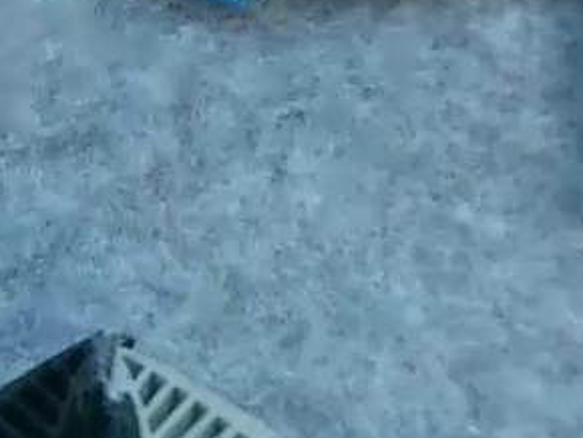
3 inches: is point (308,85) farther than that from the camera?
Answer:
Yes
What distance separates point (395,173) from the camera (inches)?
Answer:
Roughly 5.2 inches
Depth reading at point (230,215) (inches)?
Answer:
Roughly 5.2 inches
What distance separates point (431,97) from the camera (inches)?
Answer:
Roughly 5.3 inches
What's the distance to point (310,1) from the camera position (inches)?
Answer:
Roughly 5.3 inches
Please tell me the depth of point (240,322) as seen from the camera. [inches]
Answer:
Roughly 5.2 inches
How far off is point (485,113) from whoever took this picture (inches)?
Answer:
Roughly 5.3 inches
